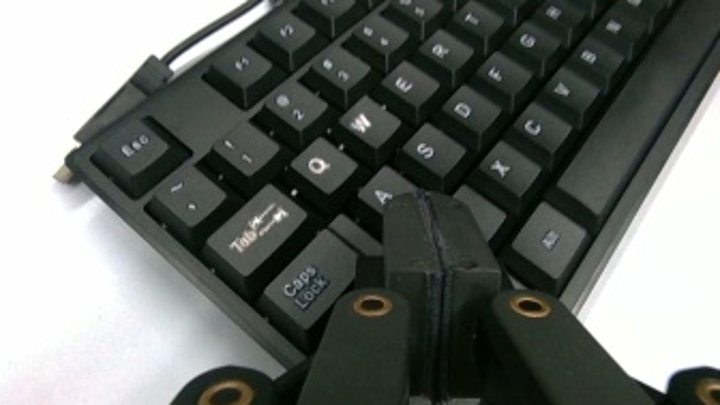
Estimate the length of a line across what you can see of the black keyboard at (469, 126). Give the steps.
Real size ≈ 19.4 cm
Edges: (105, 200), (712, 78)
Size in pixels = √((712 − 105)² + (200 − 78)²) = 619 px
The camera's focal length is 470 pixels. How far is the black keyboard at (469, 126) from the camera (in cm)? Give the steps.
Distance = focal length × real size / size in pixels = 470 × 19.4 / 619 = 14.7 cm
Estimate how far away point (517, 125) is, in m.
0.136
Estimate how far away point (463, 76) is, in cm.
14.6
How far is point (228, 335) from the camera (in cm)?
12.2
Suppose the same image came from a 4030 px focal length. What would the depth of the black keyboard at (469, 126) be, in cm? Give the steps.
Distance = focal length × real size / size in pixels = 4030 × 19.4 / 619 = 126.3 cm
